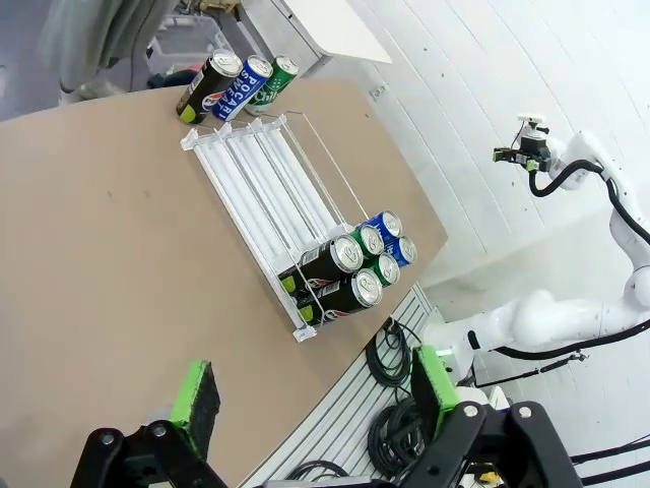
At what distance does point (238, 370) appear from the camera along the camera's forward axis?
0.49 meters

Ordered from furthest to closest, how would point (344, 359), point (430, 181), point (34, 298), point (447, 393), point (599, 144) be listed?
1. point (430, 181)
2. point (599, 144)
3. point (344, 359)
4. point (34, 298)
5. point (447, 393)

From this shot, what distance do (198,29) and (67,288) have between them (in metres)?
2.12

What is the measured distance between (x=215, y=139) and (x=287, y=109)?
0.805 ft

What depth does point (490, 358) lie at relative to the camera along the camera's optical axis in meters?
2.18

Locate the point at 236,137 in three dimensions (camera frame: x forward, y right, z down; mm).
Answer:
(640, -157, -200)

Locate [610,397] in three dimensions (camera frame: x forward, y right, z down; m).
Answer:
(1.738, 1.900, 0.983)

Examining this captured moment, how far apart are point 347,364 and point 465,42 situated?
1763 millimetres

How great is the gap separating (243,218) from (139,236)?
17.7 centimetres

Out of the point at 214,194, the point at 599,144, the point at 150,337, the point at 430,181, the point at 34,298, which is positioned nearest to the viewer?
the point at 34,298

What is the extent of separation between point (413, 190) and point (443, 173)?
1046mm

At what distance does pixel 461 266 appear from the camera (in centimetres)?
211.9

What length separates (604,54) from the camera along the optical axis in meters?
1.22

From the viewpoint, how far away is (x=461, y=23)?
1.58m

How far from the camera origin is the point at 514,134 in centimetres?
167.0

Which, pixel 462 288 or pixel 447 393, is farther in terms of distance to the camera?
pixel 462 288

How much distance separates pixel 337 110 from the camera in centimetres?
93.2

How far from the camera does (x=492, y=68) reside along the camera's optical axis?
159.8 cm

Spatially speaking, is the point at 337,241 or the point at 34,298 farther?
the point at 337,241

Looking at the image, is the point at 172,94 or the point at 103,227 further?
the point at 172,94

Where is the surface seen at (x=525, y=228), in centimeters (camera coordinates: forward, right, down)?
(181.2, 111.7, -10.6)

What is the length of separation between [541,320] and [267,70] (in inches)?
32.31

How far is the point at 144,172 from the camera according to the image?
0.49 meters
